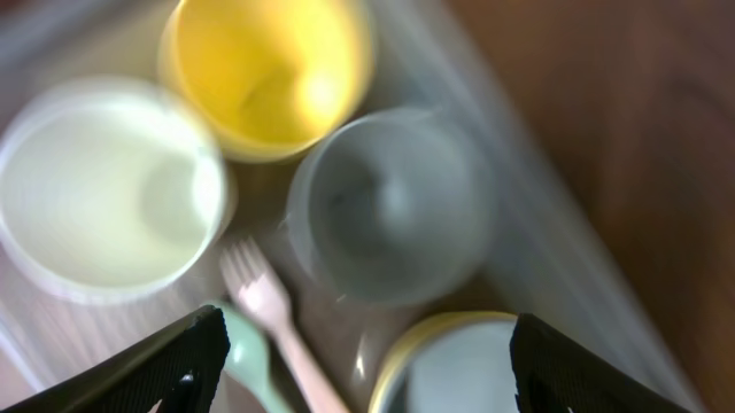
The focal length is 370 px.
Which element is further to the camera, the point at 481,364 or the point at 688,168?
the point at 688,168

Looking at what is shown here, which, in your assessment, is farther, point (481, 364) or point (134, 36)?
point (134, 36)

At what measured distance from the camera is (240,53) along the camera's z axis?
0.18 m

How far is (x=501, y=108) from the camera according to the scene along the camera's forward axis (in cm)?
26.4

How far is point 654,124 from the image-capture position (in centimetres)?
27.9

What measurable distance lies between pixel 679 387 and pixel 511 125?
22.7 cm

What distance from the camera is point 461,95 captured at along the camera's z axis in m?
0.26

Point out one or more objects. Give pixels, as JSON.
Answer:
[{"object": "yellow-rimmed bowl", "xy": [465, 367]}, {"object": "grey cup", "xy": [391, 207]}]

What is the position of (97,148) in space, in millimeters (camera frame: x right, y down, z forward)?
(-124, -26, 172)

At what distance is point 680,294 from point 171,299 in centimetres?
35.6

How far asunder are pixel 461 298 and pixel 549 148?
0.12m

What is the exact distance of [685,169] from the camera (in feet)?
0.92

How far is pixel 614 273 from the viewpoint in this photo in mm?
268

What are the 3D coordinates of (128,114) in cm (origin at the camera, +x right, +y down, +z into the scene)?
(-10.6, -4.1, 16.6)

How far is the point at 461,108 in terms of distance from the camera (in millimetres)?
259

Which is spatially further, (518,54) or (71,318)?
(518,54)

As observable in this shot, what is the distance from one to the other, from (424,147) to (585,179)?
0.446 ft

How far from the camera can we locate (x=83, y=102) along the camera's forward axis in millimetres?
154
